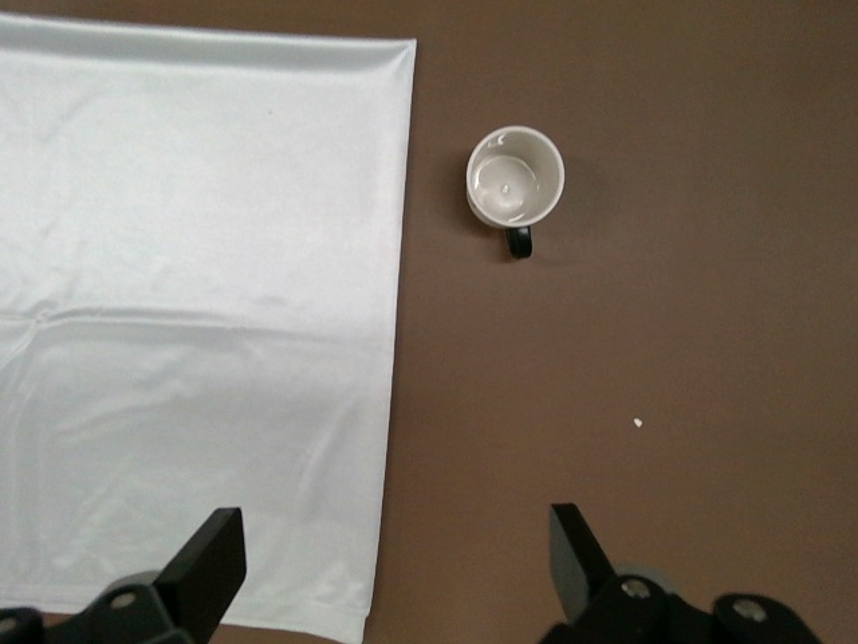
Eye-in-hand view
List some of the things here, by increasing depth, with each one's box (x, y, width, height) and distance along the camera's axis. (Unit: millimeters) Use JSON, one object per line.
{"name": "white mug", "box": [467, 126, 97, 133], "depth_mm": 583}
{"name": "white cloth", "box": [0, 15, 416, 628], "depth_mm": 597}

